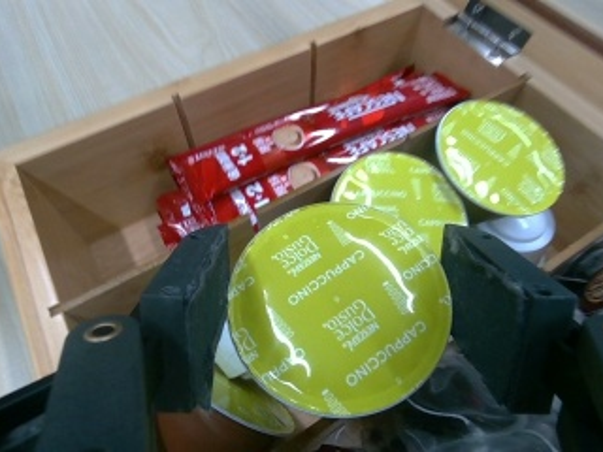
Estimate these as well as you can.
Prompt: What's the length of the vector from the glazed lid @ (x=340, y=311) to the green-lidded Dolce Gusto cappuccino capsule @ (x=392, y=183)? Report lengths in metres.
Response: 0.082 m.

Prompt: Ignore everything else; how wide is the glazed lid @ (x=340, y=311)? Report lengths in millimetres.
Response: 45 mm.

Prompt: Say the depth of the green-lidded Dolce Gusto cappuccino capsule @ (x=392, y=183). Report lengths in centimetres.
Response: 15.3 cm.

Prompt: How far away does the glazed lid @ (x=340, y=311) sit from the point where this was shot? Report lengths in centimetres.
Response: 8.3 cm.

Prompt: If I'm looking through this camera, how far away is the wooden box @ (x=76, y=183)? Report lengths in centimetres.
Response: 18.0 cm.

